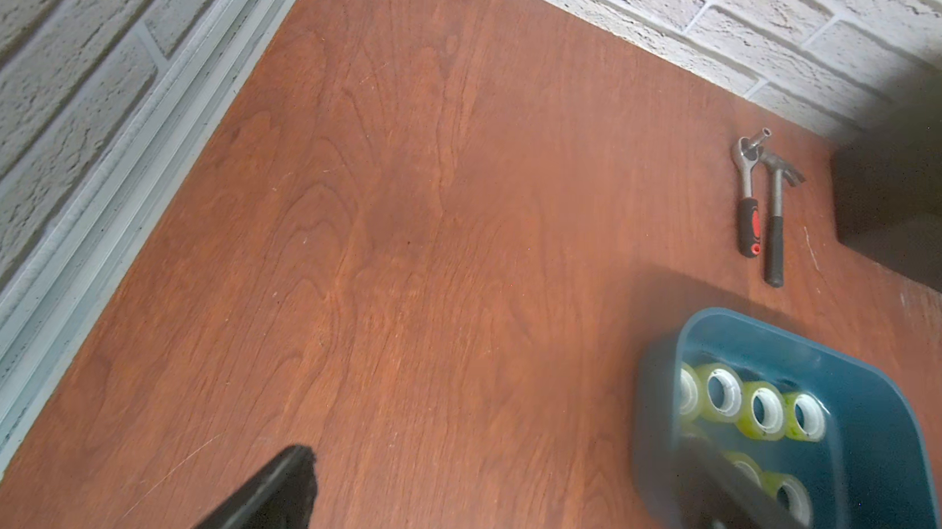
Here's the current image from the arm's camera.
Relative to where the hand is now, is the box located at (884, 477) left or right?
right
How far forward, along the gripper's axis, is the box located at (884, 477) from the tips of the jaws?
144 mm
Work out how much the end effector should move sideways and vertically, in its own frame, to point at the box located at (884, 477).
right 334 mm, down 237 mm
